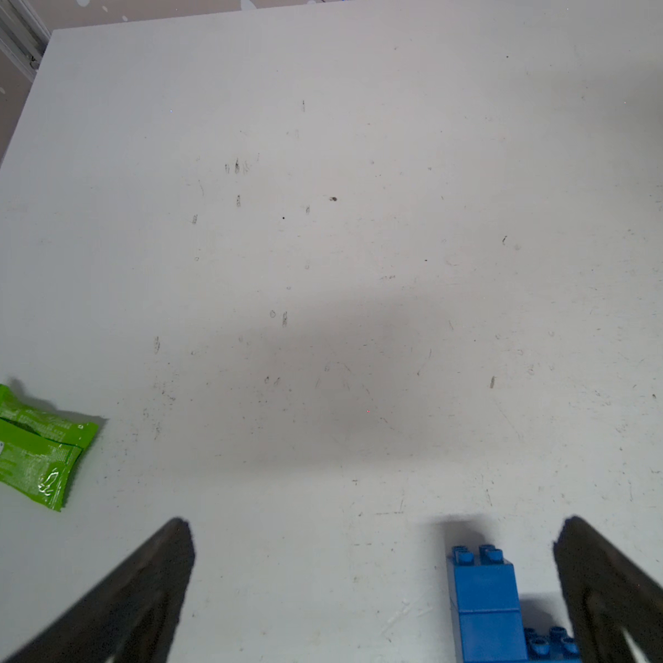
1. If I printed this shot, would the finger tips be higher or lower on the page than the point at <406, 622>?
higher
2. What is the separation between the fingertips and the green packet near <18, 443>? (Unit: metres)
0.280
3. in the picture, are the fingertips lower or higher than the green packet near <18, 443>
lower
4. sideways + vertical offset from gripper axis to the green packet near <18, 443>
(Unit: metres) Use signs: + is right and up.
-0.234, -0.089
